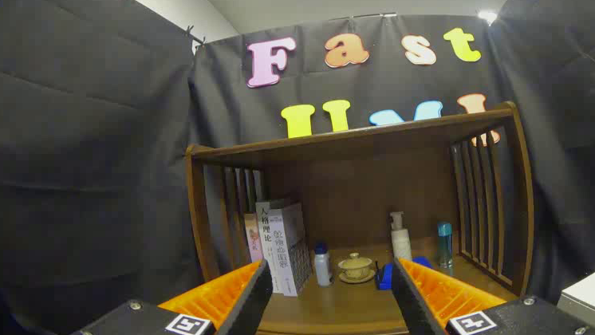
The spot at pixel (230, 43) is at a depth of 130.9cm.
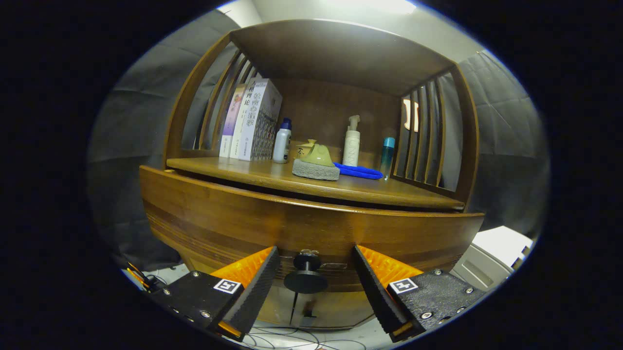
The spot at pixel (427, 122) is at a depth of 33.0cm.
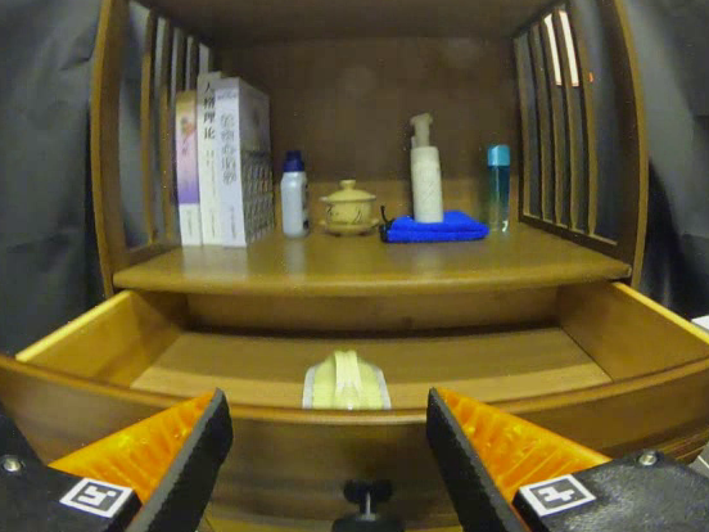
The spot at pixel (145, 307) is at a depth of 41.5cm.
